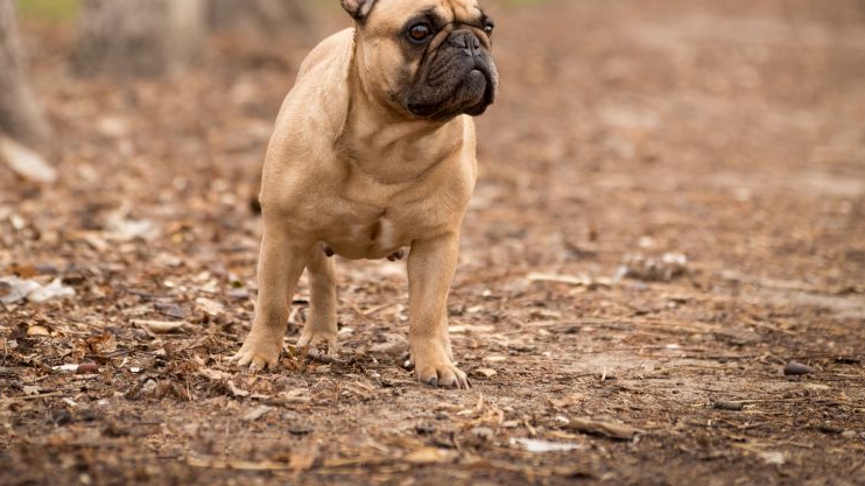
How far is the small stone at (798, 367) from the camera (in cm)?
541.4
